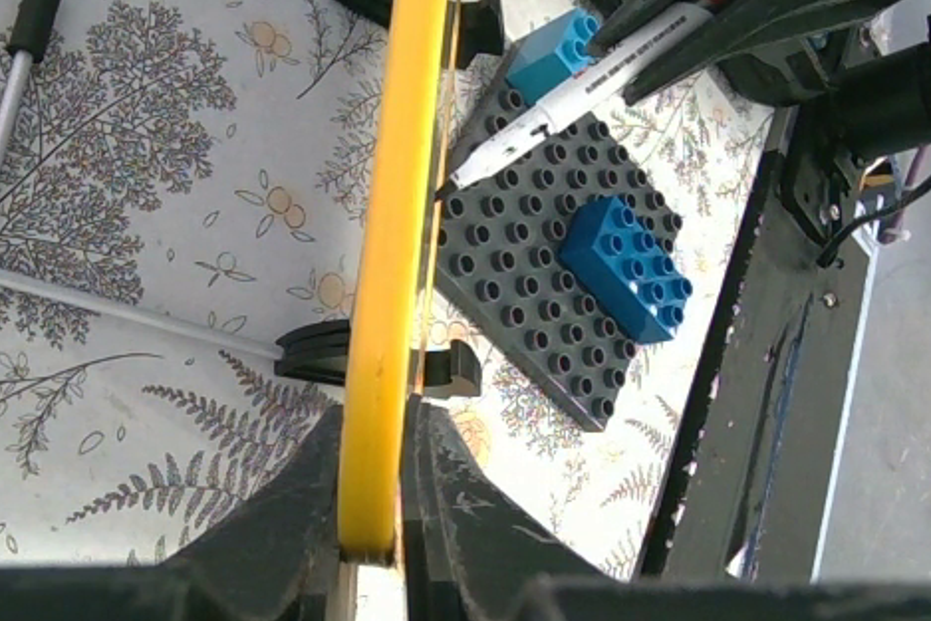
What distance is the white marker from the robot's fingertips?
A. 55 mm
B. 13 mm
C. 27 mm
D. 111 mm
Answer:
D
